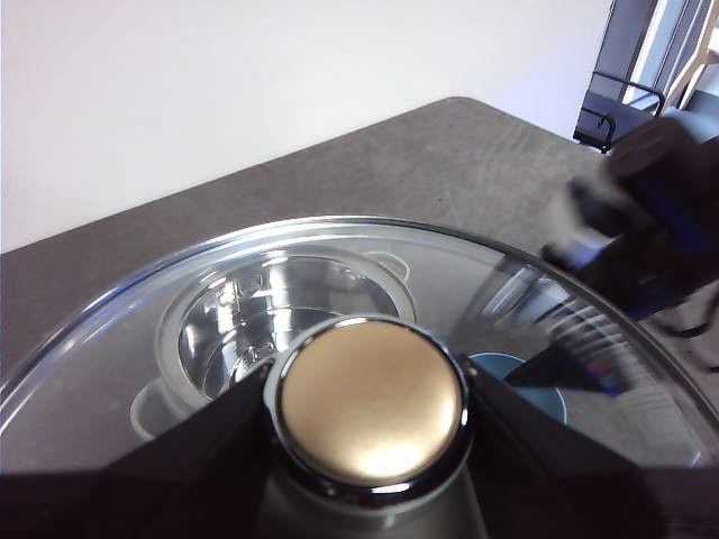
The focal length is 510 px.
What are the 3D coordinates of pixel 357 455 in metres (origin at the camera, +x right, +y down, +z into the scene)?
(-0.002, 0.032, 0.089)

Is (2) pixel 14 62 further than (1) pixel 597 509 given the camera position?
Yes

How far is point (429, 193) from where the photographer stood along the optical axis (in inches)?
35.07

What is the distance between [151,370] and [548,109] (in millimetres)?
1629

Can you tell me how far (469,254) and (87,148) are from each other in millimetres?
723

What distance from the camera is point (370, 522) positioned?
0.089m

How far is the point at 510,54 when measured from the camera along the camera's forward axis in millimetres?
1296

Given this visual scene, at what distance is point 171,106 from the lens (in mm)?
791

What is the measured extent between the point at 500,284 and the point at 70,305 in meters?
0.650

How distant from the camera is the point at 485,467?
103 millimetres

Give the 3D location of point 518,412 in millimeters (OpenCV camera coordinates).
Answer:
(29, 27, 98)

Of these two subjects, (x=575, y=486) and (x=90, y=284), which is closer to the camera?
(x=575, y=486)

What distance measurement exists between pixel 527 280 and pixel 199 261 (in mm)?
121

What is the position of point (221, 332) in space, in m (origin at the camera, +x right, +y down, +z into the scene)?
(-0.051, 0.022, 0.180)

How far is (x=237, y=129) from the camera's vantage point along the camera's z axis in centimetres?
89.0

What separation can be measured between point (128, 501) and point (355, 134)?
1.046 metres

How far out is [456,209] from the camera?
0.856 meters

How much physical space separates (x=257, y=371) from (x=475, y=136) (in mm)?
1021

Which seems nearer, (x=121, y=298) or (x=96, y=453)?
(x=96, y=453)

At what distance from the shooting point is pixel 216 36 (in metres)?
0.780

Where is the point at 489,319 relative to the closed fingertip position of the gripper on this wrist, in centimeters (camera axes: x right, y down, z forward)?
(4.6, -0.8, 5.9)

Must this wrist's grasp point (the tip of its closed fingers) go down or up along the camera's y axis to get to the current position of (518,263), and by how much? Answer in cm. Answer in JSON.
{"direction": "up", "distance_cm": 2.9}

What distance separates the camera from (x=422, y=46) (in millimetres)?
1080

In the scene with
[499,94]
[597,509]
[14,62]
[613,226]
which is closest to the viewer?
[597,509]

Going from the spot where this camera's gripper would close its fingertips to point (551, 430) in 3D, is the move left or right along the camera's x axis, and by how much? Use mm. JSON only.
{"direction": "right", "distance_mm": 33}

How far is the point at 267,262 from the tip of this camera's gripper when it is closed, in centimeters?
7.4

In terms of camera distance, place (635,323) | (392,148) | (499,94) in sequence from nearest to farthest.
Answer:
(635,323) → (392,148) → (499,94)
